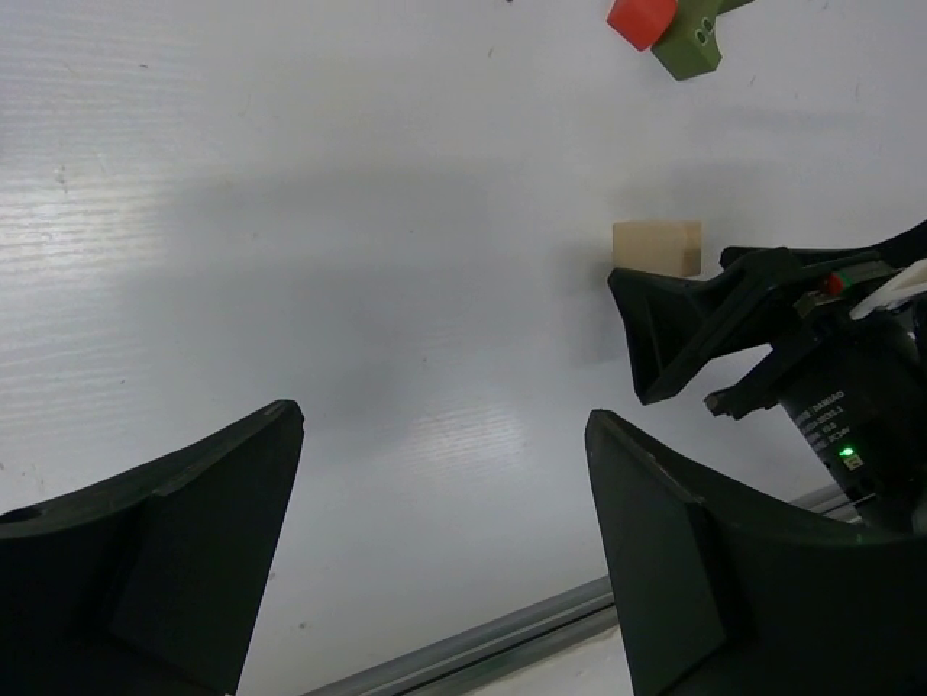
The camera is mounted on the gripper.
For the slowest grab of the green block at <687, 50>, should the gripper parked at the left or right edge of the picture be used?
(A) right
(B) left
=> (B) left
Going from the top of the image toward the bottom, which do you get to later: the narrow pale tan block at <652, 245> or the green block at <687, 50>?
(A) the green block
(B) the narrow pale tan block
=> (B) the narrow pale tan block
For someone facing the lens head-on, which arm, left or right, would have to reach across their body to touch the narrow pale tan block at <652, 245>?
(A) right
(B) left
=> (A) right
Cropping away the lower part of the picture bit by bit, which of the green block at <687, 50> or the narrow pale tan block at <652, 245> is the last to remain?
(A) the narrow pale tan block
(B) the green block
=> (B) the green block
